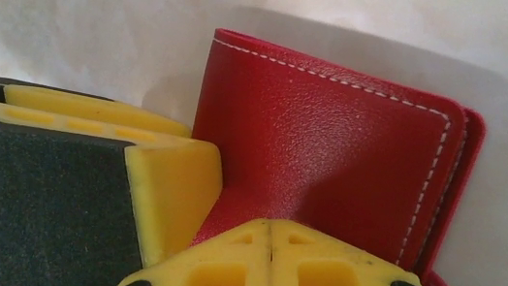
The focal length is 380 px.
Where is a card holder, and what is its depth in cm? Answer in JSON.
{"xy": [362, 158], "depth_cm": 8.9}
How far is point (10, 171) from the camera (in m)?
0.069
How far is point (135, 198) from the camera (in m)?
0.080
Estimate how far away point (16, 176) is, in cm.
7.0
